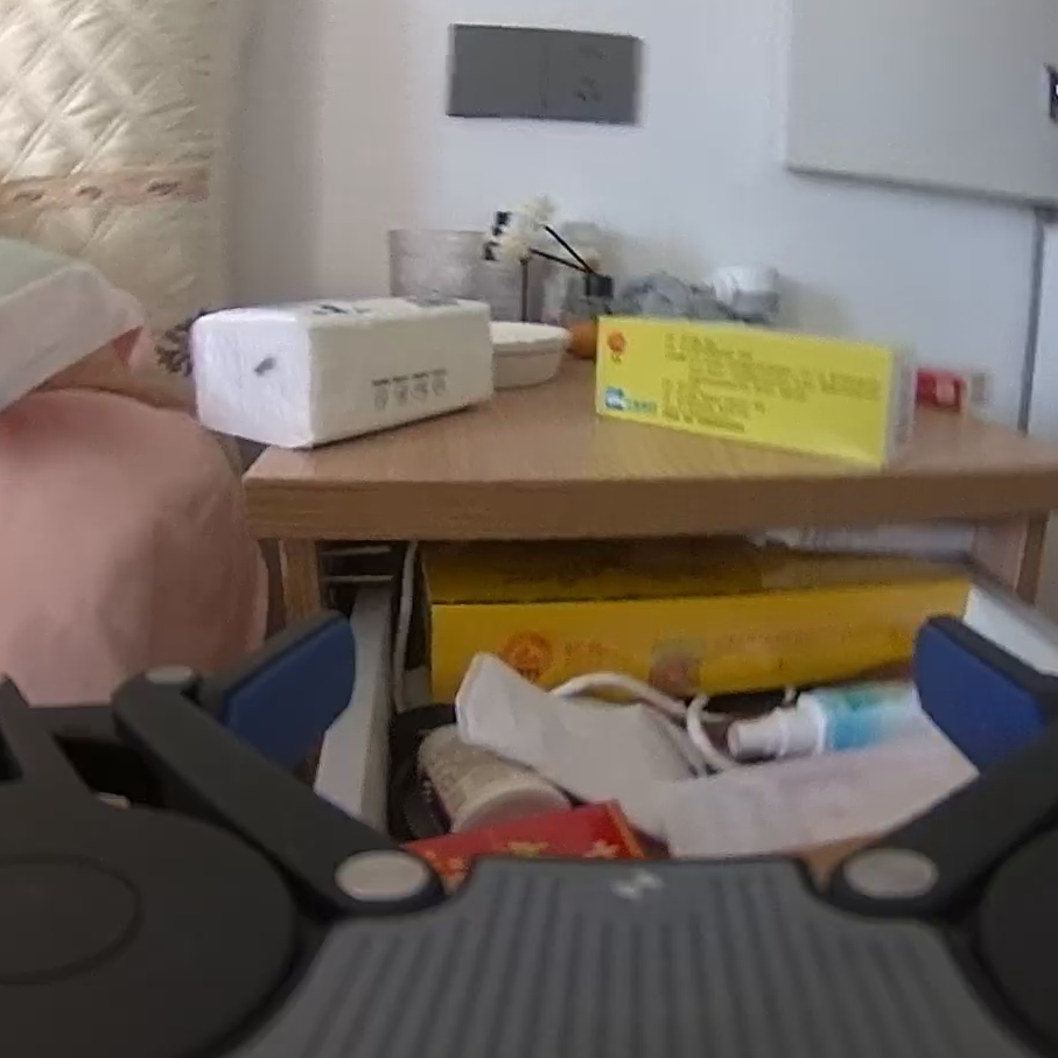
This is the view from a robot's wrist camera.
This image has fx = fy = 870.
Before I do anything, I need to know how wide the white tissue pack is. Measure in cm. 6.0
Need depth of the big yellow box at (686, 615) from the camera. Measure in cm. 37.8
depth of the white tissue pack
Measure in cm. 34.8
